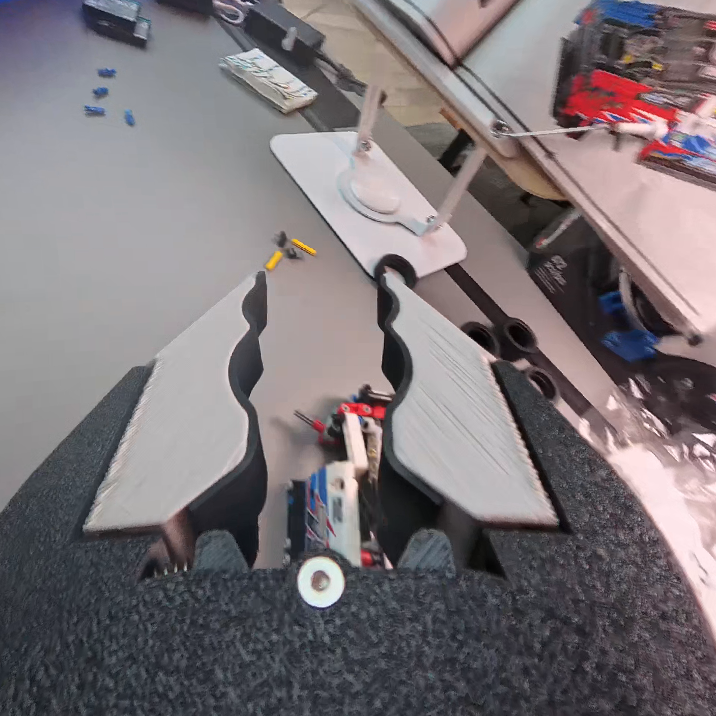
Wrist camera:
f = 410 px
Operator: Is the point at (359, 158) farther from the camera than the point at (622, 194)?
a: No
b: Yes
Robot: b
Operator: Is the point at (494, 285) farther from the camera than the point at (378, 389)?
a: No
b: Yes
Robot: b
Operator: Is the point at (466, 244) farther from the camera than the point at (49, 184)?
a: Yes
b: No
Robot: a
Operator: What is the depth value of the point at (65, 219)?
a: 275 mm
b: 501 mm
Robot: a
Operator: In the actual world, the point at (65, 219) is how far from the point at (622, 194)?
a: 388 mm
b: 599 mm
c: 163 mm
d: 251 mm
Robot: a
